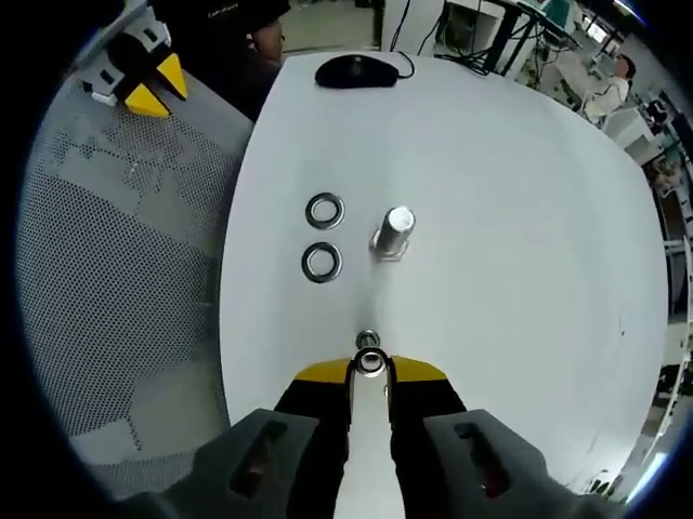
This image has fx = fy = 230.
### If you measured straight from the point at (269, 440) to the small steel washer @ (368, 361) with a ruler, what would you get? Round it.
Approximately 9 centimetres.

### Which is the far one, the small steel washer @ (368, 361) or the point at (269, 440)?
The small steel washer @ (368, 361).

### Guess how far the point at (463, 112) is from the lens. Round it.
Approximately 24 centimetres.

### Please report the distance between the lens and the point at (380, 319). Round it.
Approximately 19 centimetres.

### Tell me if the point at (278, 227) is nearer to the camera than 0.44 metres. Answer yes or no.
Yes.

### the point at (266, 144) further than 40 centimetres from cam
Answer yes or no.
No.

